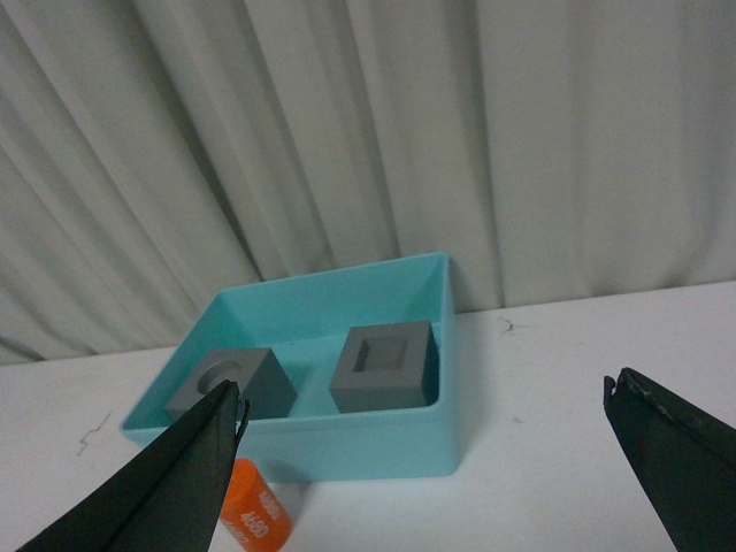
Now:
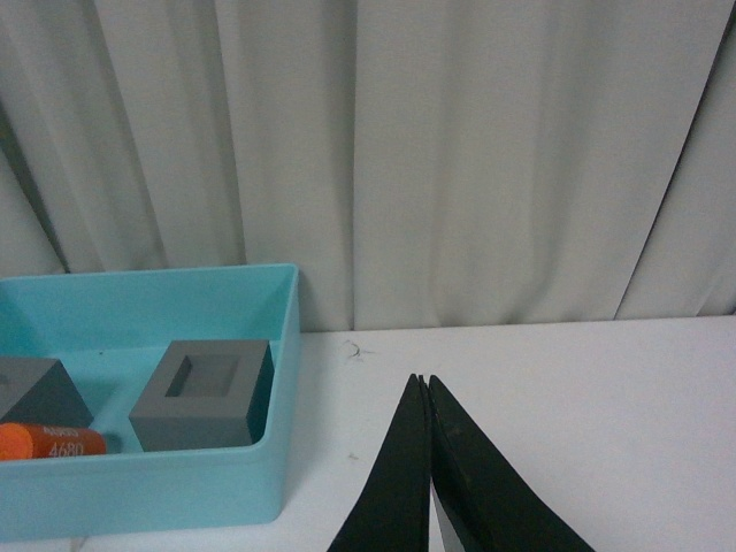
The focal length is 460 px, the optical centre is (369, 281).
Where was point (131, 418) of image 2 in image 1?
[330, 389]
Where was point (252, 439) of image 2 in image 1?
[428, 402]
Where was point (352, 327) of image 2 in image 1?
[503, 304]
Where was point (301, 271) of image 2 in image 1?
[451, 258]
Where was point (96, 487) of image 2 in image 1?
[314, 441]
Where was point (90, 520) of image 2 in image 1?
[310, 468]
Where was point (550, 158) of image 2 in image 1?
[699, 110]
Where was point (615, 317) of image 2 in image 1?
out of view
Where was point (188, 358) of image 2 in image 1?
[365, 341]
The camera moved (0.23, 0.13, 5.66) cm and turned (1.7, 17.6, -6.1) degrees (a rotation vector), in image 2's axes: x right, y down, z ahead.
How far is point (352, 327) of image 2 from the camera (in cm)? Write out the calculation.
Match in image 1: (503, 304)
Lens distortion: small
Without the rotation = (503, 304) rotated by (-1.7, -17.6, 6.1) degrees = (355, 323)
Parallax in y = 323 - 327 = -4 px, too small to triangulate
Depth by eye ≈ 55.5 cm
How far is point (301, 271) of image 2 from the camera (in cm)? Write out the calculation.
Match in image 1: (451, 258)
Lens distortion: small
Without the rotation = (451, 258) rotated by (-1.7, -17.6, 6.1) degrees = (310, 273)
Parallax in x = 310 - 301 = 9 px, too small to triangulate
Depth by eye ≈ 50.2 cm
